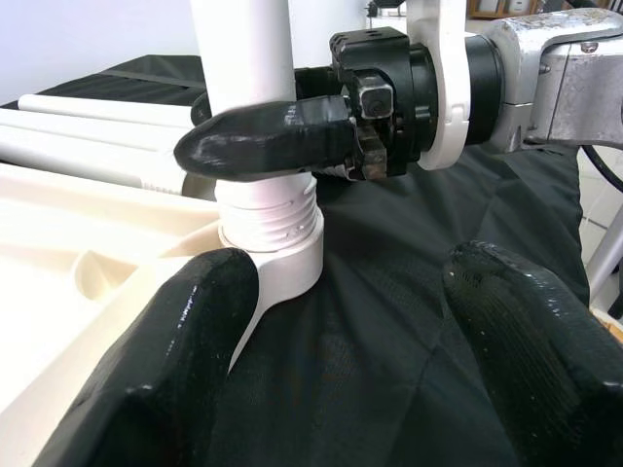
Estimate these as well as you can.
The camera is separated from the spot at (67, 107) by 33.6 centimetres.
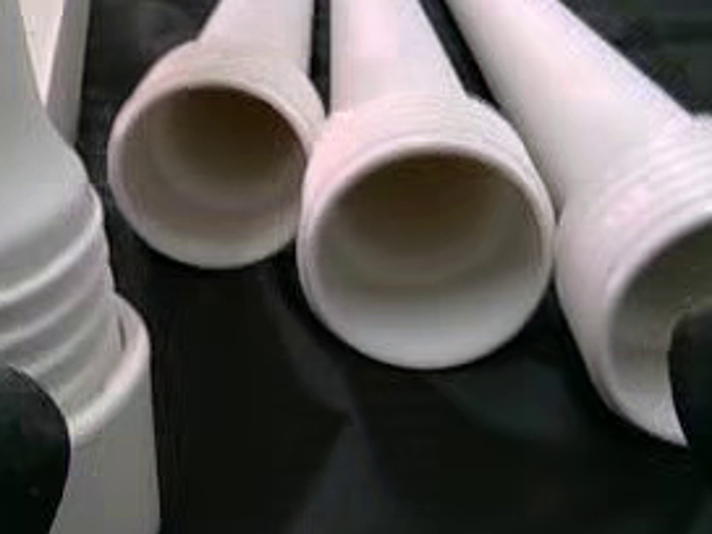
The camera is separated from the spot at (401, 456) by 20.0 centimetres.
